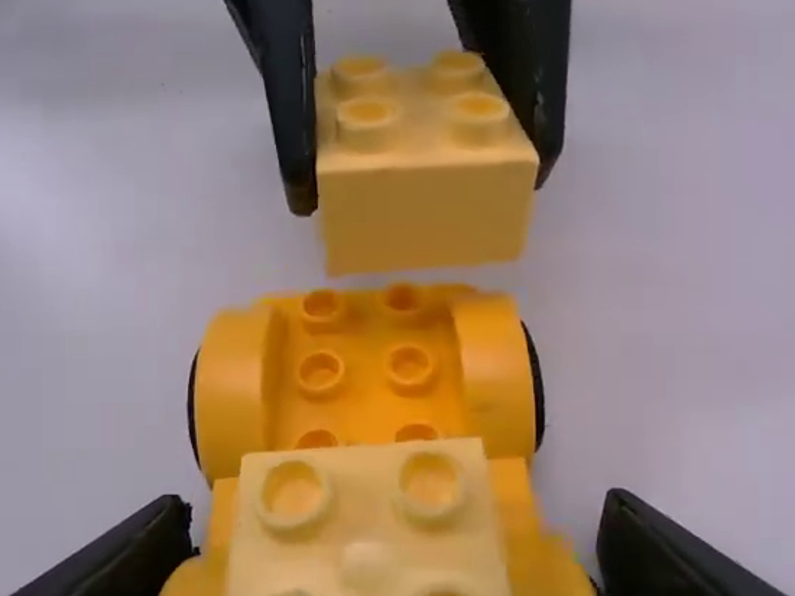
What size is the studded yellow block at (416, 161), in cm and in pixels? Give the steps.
Real size ≈ 3.2 cm
Edges: (317, 166), (537, 156)
Apparent size = sqrt((537 - 317)^2 + (166 - 156)^2) = 220 px
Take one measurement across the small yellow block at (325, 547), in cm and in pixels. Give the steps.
Real size ≈ 3.1 cm
Edges: (230, 547), (502, 547)
Apparent size = 502 - 230 = 272 px
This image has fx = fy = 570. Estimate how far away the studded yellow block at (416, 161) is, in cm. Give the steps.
Distance from the camera = focal length * real size / apparent size = 570 * 3.2 / 220 = 8.3 cm
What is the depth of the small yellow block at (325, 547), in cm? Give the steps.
Distance from the camera = focal length * real size / apparent size = 570 * 3.1 / 272 = 6.5 cm
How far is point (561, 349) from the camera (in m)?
0.133
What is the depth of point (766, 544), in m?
0.101
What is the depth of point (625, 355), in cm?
13.1
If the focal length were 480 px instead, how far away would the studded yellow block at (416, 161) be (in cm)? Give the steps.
Distance from the camera = focal length * real size / apparent size = 480 * 3.2 / 220 = 7.0 cm
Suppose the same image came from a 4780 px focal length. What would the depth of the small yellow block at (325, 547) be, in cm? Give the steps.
Distance from the camera = focal length * real size / apparent size = 4780 * 3.1 / 272 = 54.5 cm
